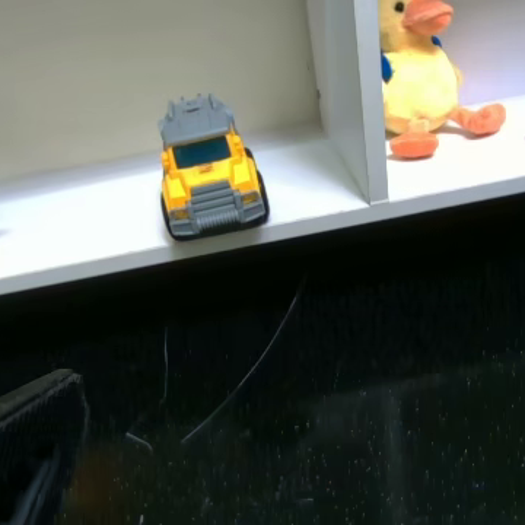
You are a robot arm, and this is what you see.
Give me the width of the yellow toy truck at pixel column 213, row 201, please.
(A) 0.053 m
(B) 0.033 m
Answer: (A) 0.053 m
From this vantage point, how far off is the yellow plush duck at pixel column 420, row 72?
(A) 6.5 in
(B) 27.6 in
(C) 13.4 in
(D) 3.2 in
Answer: (C) 13.4 in
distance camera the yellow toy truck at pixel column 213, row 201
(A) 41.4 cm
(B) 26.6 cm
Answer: (B) 26.6 cm
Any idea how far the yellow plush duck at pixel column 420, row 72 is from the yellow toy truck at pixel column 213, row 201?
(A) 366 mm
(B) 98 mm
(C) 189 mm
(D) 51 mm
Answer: (C) 189 mm
